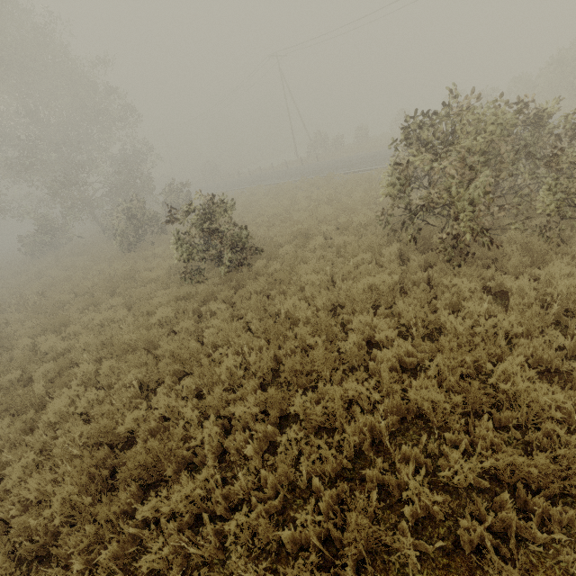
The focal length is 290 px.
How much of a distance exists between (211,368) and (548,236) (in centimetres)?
756

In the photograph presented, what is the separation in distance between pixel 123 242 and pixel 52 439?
14.5 m

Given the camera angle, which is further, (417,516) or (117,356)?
(117,356)

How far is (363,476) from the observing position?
3.70 m

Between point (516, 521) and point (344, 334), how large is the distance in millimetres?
3549

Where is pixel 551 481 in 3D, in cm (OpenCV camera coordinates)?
(266, 195, 291)

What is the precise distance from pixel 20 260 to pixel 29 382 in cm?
2774

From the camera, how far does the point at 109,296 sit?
11.7m

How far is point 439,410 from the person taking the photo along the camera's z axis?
12.4 feet

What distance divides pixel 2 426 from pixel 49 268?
56.8 ft

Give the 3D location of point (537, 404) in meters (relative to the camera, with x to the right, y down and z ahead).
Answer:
(3.04, 1.42, 3.51)

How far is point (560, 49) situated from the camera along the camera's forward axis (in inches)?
887

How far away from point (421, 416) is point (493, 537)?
1.44 metres

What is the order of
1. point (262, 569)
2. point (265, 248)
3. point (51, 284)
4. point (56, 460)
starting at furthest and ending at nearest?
point (51, 284) > point (265, 248) > point (56, 460) > point (262, 569)

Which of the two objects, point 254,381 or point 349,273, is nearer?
point 254,381

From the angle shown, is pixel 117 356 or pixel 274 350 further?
pixel 117 356

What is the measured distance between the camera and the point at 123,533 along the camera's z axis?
3924 mm

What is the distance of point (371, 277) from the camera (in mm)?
6598

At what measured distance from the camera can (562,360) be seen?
430cm

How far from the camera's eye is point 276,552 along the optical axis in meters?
3.16

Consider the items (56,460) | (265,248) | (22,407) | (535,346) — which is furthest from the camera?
(265,248)

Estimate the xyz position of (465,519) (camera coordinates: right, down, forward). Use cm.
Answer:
(189, 247, 307)

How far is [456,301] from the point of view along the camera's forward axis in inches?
225
